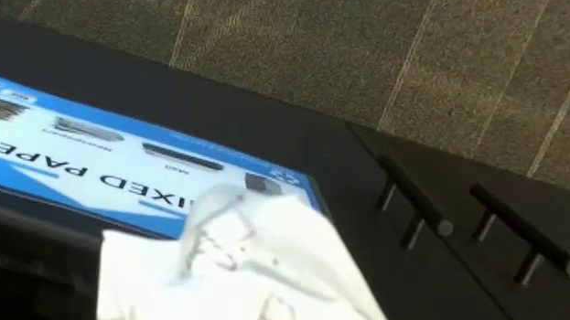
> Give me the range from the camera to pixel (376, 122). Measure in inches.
39.0
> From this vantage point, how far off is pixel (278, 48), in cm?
94.9
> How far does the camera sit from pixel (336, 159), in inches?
25.5
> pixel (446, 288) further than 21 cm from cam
yes
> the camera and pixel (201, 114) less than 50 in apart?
yes
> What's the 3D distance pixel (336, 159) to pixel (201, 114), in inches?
5.3
